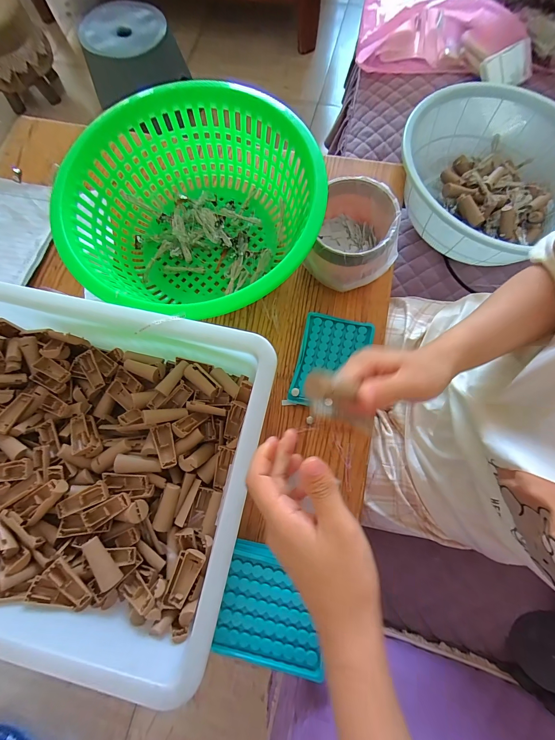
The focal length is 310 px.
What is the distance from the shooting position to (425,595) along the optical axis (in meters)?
0.437

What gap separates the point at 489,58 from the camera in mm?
602

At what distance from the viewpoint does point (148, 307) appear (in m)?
0.336

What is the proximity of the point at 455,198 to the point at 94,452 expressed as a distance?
2.236 ft

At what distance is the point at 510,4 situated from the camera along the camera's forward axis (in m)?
0.612

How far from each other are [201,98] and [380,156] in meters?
0.393

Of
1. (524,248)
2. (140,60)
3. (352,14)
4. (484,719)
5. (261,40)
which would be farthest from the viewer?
(352,14)

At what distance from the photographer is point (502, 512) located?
0.284 meters

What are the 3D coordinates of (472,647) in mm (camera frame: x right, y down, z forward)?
(269, 383, 427)

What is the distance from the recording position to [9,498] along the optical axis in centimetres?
32.8

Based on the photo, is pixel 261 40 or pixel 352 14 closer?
pixel 261 40

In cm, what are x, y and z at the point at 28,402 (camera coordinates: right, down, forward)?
(-30.8, 4.0, 38.1)

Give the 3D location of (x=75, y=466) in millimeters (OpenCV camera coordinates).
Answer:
(-233, 111, 356)

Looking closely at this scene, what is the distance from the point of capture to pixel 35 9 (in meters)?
1.332

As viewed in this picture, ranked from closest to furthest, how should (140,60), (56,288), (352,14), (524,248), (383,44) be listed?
(524,248) < (56,288) < (383,44) < (140,60) < (352,14)

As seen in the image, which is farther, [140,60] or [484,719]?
[140,60]

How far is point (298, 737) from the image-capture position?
11.58 inches

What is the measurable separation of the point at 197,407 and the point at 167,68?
51.02 inches

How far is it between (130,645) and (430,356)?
37.0cm

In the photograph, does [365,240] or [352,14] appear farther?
[352,14]

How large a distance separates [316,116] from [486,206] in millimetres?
1137

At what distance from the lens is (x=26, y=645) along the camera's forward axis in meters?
0.264

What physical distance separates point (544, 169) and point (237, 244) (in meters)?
0.565
